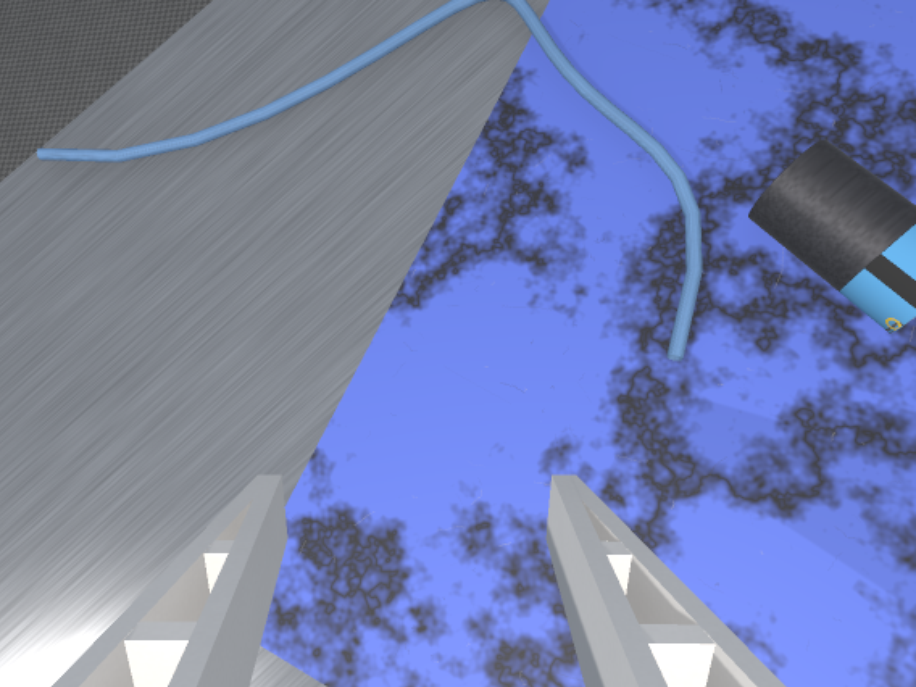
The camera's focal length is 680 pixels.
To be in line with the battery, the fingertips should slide 13.7 centimeters right.
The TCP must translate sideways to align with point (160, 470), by 10.1 centimeters left.
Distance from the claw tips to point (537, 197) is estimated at 18.0 centimeters.
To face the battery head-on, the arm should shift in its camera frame up.
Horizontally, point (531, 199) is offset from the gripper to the right.
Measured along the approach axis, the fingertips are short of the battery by 10.9 centimeters.
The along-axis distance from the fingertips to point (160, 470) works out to 12.1 centimeters.
